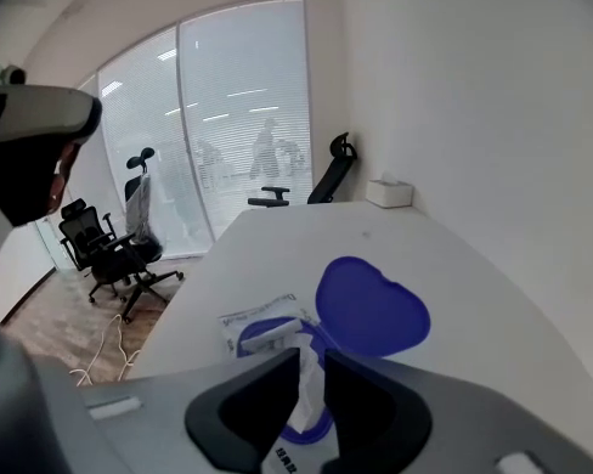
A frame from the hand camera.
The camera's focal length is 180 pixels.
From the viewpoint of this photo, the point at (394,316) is 18.4 centimeters away.
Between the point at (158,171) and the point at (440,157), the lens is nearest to the point at (440,157).
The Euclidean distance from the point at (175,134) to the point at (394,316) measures 197.7 centimeters.
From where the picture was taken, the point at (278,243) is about 38.6 centimeters away.
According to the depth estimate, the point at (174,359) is 15.8 centimeters from the camera.
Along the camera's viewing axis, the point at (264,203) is 106.2 centimeters out.
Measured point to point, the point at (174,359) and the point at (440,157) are 65.8 centimeters apart.
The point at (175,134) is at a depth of 140.1 centimeters.
